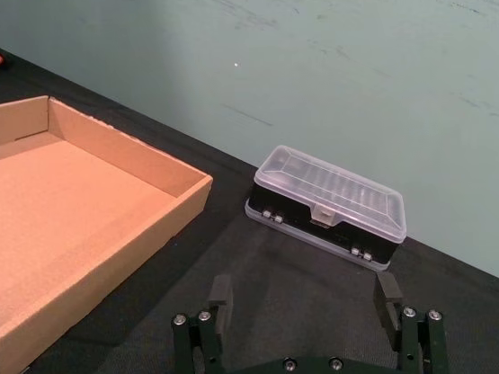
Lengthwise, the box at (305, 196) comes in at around 151 mm.
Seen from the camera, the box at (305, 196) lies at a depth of 340 mm.
